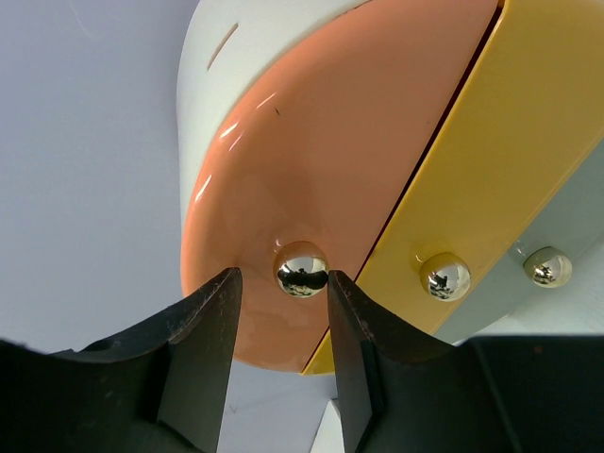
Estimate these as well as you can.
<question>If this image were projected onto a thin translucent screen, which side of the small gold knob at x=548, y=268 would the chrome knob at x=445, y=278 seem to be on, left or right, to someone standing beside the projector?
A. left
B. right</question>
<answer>A</answer>
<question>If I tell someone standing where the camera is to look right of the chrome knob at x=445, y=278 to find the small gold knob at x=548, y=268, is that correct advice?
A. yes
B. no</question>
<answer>A</answer>
